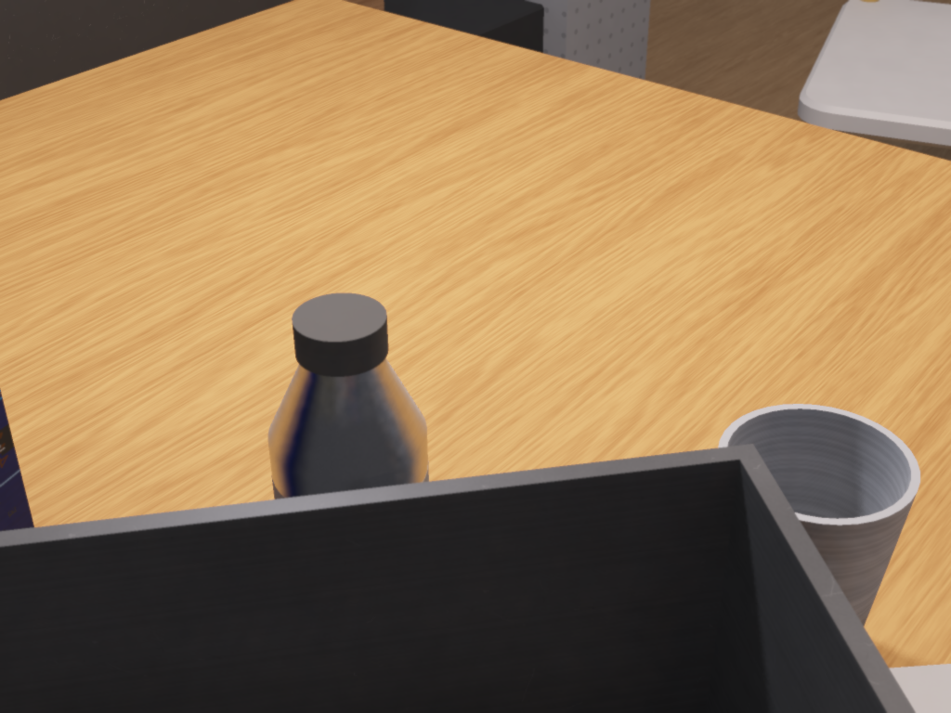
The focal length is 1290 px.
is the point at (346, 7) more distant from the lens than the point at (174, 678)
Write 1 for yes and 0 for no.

1

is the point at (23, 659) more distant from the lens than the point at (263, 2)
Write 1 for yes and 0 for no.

0

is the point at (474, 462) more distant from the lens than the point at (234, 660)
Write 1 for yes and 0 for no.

1

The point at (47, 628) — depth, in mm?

375 millimeters.

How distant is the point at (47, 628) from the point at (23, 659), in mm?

I get 14 millimeters.

